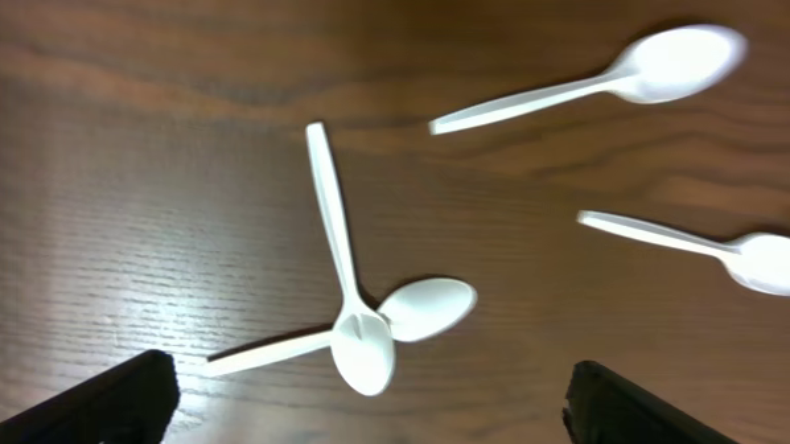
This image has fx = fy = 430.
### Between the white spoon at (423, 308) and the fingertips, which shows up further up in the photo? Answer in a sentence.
In the photo, the white spoon at (423, 308) appears further up.

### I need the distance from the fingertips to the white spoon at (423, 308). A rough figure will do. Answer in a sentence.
That's about 17 centimeters.

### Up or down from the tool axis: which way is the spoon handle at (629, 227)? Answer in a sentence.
It's down.

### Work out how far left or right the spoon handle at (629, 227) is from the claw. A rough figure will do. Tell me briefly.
Just about 16 centimeters right.

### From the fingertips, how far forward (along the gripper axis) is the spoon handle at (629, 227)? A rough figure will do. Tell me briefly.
About 18 centimeters, forward only.

